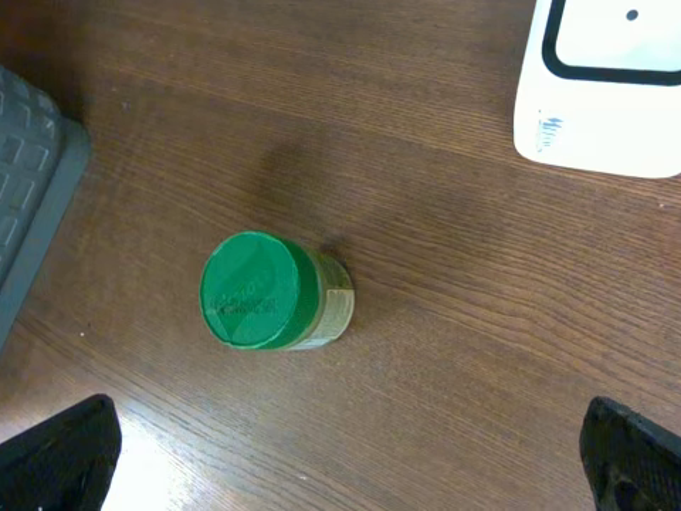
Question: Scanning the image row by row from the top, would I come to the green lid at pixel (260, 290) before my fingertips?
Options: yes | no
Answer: yes

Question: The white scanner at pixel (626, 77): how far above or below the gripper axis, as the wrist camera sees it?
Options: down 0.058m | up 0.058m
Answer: up 0.058m

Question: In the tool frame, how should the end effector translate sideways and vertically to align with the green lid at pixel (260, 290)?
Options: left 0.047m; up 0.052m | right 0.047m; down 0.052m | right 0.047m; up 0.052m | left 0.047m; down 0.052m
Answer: left 0.047m; down 0.052m

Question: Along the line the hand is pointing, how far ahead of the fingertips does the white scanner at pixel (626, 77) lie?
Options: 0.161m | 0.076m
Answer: 0.161m

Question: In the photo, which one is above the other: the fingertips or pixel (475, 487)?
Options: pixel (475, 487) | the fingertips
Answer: the fingertips

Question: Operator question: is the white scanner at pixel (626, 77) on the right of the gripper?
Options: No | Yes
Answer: Yes

